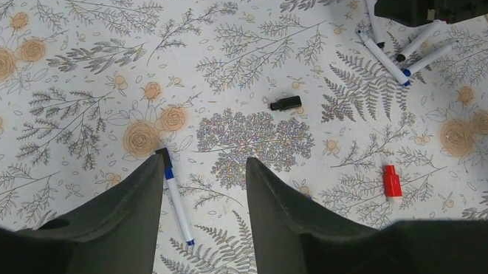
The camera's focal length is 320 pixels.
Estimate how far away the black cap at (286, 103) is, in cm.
36.0
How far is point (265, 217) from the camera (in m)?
0.098
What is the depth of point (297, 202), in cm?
9.0
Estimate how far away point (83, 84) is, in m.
0.352
